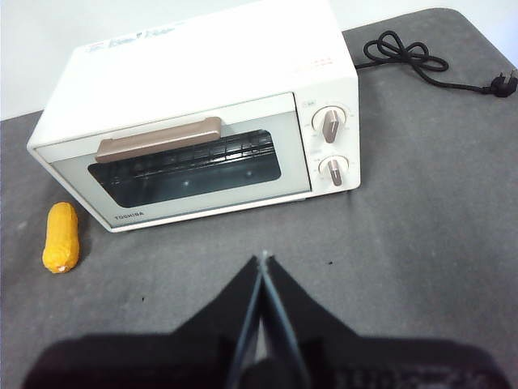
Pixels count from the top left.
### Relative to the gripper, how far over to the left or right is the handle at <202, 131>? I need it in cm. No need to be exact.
With respect to the gripper tips, the lateral displacement of the handle at <202, 131> is 6 cm to the left.

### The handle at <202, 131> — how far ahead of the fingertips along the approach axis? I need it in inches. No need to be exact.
In the pointing direction, the distance still to close between the jaws and the handle at <202, 131> is 10 in.

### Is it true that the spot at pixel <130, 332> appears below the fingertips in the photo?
Yes.

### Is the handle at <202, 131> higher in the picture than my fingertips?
Yes.

